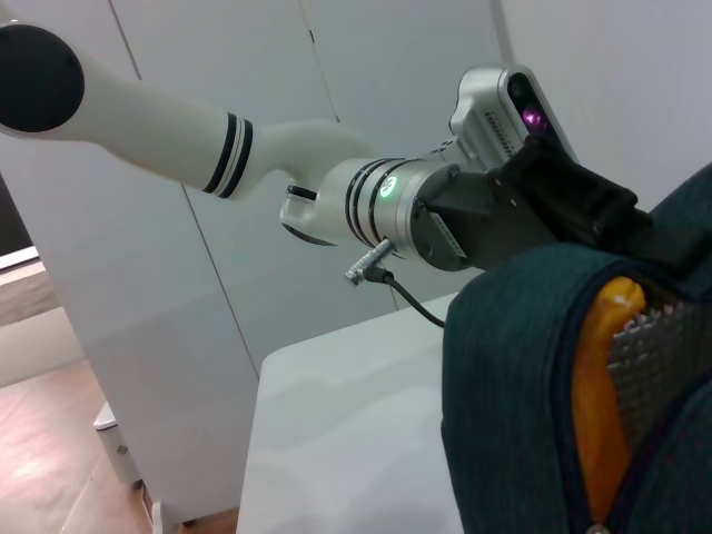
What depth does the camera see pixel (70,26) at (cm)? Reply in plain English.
The distance from the camera to pixel (70,26) is 143.1 cm.
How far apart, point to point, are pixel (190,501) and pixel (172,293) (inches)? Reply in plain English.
A string stretched from pixel (190,501) to pixel (172,293) would measure 22.4 in.
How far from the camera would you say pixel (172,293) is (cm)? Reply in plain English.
Measured from the camera, pixel (172,293) is 159.4 cm away.
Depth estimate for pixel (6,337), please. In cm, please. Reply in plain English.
Pixel (6,337) lies at roughly 412.4 cm from the camera.
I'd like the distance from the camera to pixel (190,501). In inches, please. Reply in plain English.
Measured from the camera, pixel (190,501) is 69.3 in away.
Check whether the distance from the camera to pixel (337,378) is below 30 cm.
No.
